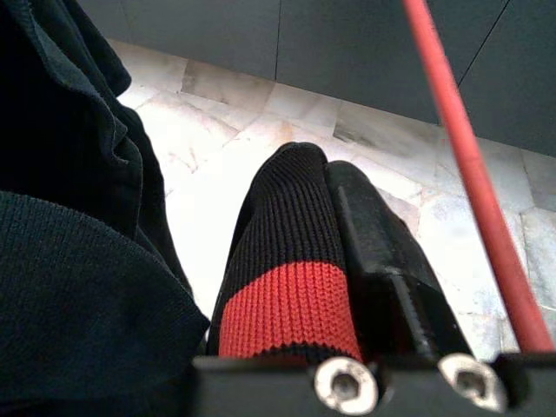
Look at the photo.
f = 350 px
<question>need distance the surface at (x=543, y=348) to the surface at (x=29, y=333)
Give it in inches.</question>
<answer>3.4</answer>
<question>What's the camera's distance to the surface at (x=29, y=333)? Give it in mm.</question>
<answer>66</answer>
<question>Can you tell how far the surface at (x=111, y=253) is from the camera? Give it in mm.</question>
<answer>79</answer>
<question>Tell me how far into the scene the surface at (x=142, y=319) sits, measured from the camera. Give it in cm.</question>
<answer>8.7</answer>
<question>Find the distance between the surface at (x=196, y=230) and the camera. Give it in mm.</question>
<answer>842</answer>
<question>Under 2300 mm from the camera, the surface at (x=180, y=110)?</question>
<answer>Yes.</answer>
